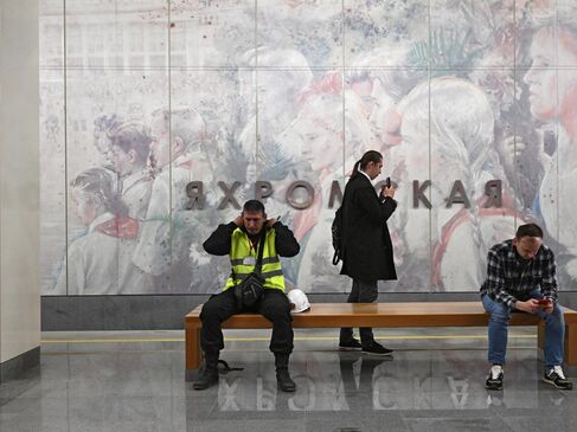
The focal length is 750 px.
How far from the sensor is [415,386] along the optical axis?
6.22 m

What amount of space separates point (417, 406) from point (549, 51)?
6.13m

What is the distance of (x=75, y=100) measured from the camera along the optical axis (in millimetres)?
9878

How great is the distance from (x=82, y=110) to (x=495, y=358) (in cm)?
630

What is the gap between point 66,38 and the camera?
985cm

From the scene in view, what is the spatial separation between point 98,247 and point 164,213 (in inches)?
37.7

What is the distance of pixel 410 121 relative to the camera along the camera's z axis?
986 cm

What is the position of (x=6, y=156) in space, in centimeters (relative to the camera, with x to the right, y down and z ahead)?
(-248, -52, 671)

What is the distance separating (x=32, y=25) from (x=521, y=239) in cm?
497

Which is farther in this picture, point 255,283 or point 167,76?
point 167,76

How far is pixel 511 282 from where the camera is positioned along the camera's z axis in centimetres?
642

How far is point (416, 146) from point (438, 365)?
363 cm

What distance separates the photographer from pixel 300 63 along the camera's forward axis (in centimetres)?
988

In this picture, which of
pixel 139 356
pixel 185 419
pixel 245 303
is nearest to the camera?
pixel 185 419

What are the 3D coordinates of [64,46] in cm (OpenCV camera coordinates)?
(-291, -220, 985)

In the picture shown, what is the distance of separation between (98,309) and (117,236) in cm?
98

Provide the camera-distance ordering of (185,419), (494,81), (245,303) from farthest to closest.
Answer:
(494,81) → (245,303) → (185,419)

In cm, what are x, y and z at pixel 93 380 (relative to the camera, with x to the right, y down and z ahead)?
(-173, 146, 669)

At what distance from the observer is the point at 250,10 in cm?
986

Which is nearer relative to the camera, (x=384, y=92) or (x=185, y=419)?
(x=185, y=419)

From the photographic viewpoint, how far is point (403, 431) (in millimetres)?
4907

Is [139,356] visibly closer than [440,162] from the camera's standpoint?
Yes

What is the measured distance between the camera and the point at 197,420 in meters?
5.26
